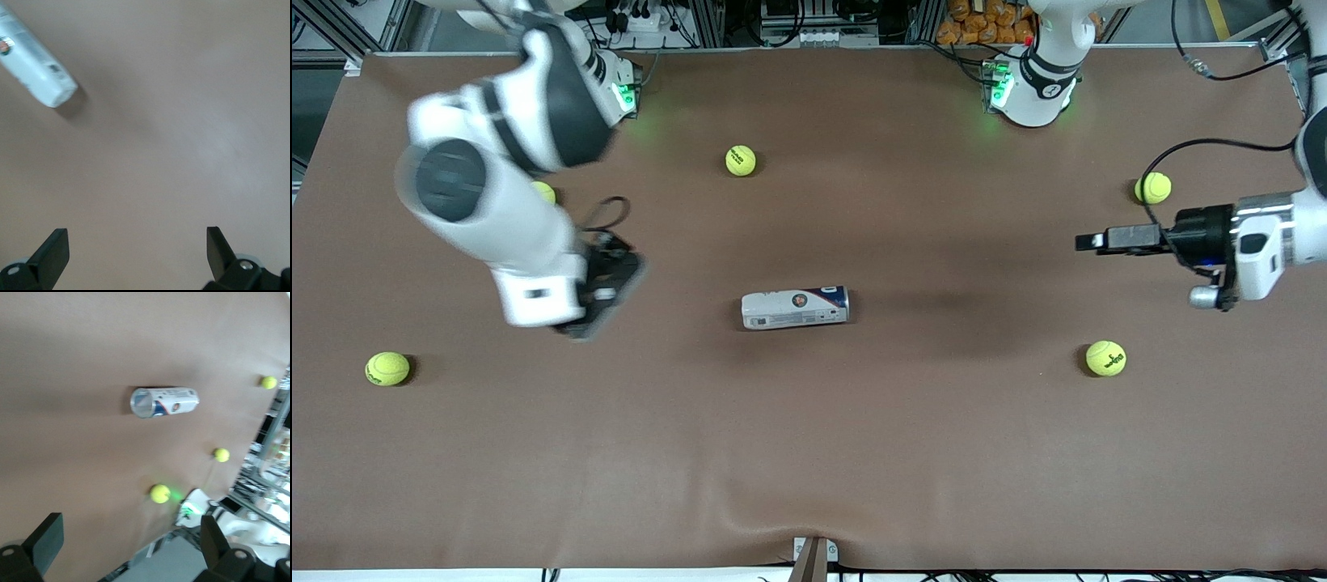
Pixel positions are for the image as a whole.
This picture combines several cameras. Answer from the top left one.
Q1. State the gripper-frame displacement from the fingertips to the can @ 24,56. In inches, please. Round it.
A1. The move is 8 inches left, 7 inches up and 9 inches forward.

